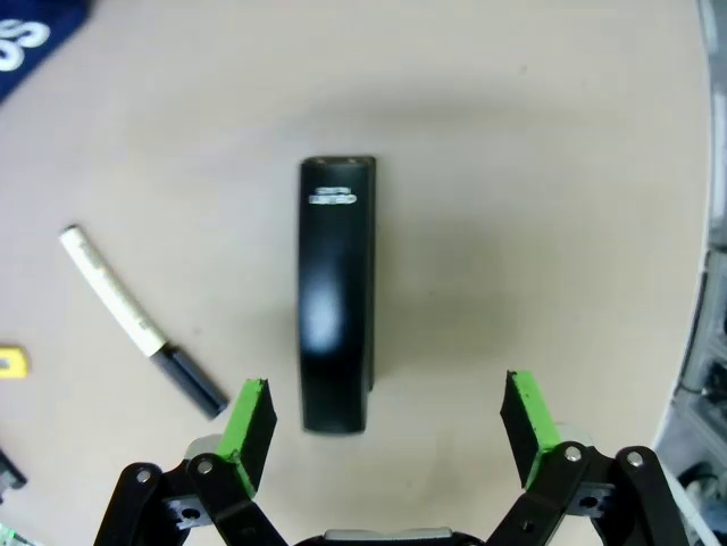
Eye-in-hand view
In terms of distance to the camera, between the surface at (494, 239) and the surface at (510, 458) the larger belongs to the surface at (510, 458).
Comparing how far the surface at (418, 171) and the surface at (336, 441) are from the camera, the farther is the surface at (336, 441).
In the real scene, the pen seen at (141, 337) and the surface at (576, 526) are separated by 34.2 cm, point to point.
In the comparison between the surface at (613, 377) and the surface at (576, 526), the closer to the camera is the surface at (613, 377).
